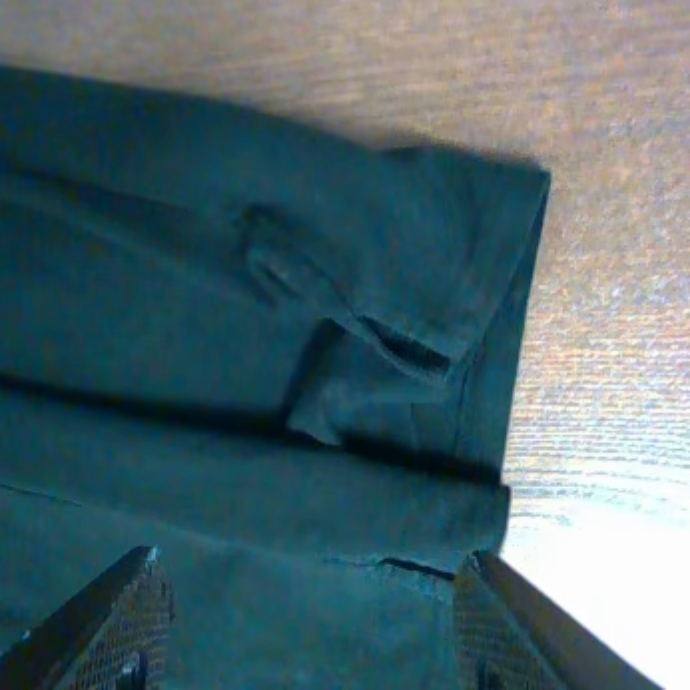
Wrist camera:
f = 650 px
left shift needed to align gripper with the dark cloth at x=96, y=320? yes
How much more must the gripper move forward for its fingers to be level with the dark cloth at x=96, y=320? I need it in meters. The dark cloth at x=96, y=320: 0.208 meters.
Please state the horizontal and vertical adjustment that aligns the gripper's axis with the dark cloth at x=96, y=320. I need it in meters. Go 0.101 meters left and 0.044 meters down.
